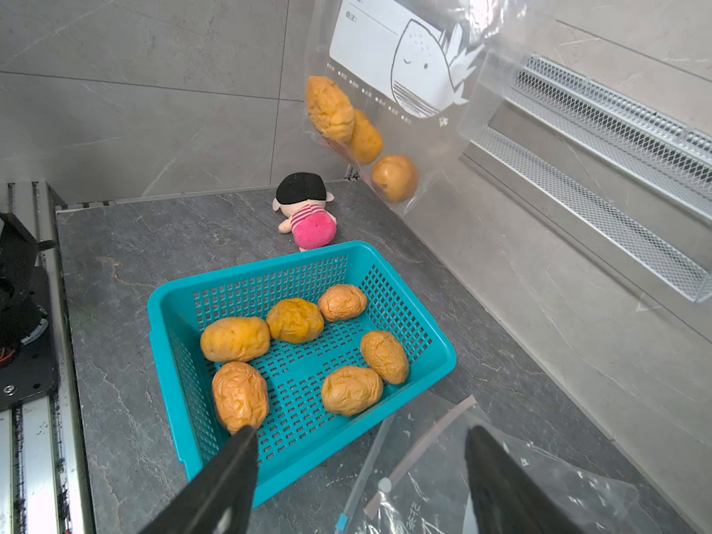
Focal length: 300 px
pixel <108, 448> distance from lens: 34.7 cm.
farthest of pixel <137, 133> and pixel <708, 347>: Pixel <137, 133>.
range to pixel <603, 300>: 52.6 cm.
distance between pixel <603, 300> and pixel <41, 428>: 82.8 cm.
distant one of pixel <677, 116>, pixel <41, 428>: Pixel <677, 116>.
